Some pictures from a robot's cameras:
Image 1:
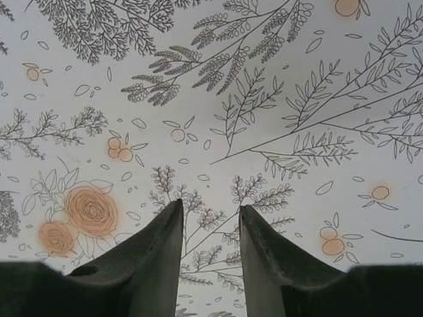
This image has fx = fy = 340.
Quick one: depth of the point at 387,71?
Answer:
16.1 cm.
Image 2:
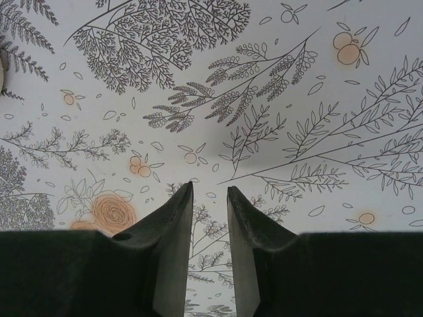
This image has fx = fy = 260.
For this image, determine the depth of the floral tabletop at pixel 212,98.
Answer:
15.5 cm.
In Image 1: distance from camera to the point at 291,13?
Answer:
16.1 cm.
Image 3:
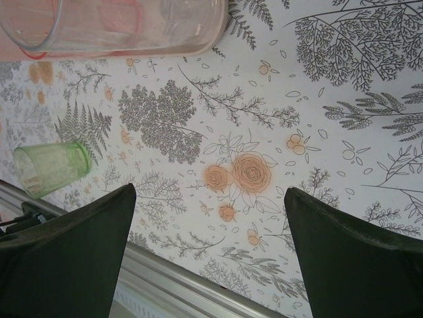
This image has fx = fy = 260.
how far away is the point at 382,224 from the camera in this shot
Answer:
19.5 cm.
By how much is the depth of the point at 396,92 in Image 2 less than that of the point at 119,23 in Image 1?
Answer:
4.8 cm.
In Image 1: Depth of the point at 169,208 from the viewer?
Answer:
13.4 cm.
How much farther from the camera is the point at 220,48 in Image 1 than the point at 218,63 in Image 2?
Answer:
2.6 cm.
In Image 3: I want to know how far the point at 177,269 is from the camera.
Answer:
35.0 cm.
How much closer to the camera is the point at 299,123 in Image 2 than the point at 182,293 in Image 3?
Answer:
20.9 cm.
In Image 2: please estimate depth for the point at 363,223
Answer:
16.0 cm.
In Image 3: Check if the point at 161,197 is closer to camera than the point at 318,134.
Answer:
No.
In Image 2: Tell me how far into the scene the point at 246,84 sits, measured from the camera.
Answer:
14.8 cm.
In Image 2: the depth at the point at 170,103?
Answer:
16.2 cm.
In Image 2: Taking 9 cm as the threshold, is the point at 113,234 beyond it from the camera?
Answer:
Yes.
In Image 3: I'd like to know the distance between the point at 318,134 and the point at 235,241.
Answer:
14.3 cm.
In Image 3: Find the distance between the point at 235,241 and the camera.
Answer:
28.0 cm.
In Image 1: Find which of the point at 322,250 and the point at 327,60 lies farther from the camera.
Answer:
The point at 322,250.
